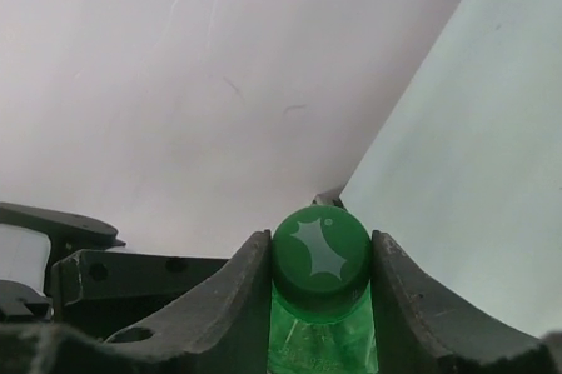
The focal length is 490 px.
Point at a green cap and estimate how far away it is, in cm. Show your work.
Position in the image: (319, 244)
Endpoints: (319, 205), (324, 316)
Apparent size = √((324 − 319)² + (316 − 205)²) = 111 px
Real size ≈ 3.0 cm
Depth = focal length × real size / apparent size = 490 × 3.0 / 111 = 13.2 cm
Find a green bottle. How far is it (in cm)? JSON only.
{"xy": [323, 354], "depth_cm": 17.5}
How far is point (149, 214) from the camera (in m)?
0.776
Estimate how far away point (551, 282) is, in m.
0.431
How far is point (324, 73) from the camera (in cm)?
74.2
